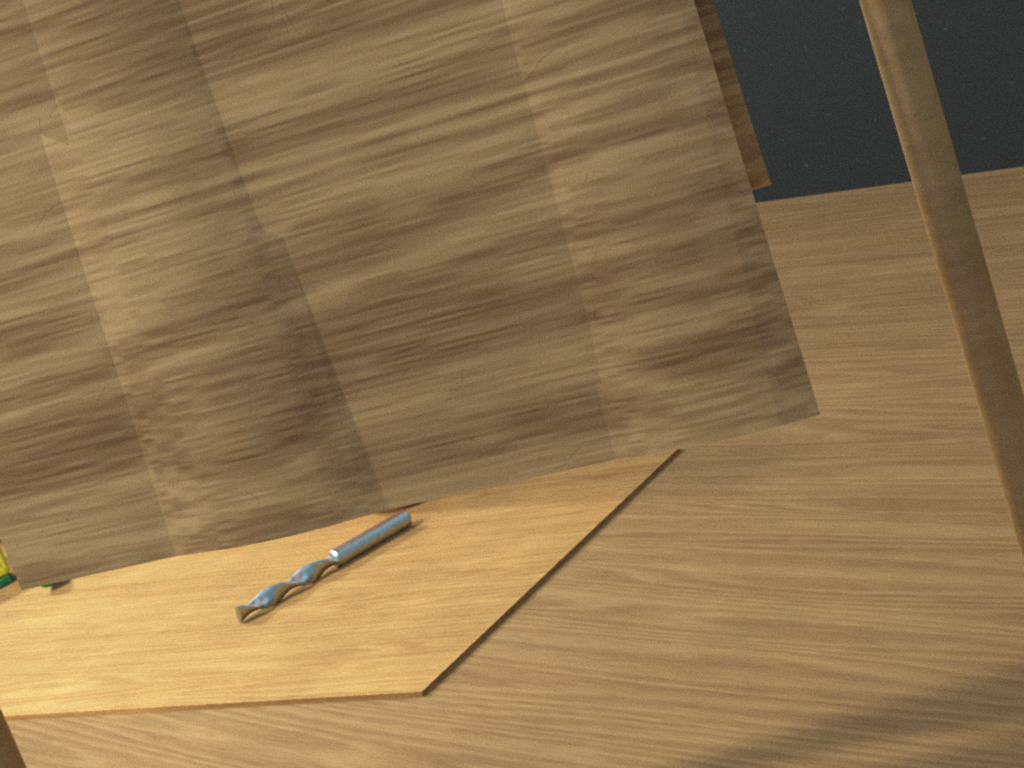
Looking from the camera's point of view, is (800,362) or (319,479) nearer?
(800,362)

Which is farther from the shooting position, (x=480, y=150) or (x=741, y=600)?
(x=741, y=600)

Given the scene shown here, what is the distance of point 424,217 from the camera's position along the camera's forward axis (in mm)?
568

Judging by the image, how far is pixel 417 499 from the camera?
0.600 metres

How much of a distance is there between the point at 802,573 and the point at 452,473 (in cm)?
27.4

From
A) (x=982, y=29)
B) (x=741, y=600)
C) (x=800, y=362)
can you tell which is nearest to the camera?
(x=800, y=362)

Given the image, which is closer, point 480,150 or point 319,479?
point 480,150

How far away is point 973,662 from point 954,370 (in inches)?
13.41

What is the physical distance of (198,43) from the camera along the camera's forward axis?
57.3 centimetres

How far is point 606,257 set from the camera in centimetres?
55.4

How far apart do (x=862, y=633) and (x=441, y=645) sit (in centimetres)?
21.2

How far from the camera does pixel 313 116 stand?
1.867 ft

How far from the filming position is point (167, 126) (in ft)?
1.914

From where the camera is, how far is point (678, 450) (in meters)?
1.034

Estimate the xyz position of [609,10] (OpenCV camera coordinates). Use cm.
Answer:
(2.7, -10.2, 53.1)

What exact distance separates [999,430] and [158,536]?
0.882ft

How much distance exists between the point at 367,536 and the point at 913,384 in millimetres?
298

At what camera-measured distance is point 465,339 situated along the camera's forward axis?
57.7 cm

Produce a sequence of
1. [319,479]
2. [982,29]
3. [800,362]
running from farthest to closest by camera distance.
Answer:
[982,29] → [319,479] → [800,362]

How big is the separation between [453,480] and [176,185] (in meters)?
0.122

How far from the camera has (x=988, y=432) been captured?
54.9 centimetres

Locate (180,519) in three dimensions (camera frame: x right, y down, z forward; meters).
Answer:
(-0.107, 0.044, 0.628)

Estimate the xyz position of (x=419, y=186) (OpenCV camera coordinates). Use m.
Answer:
(-0.027, -0.057, 0.566)
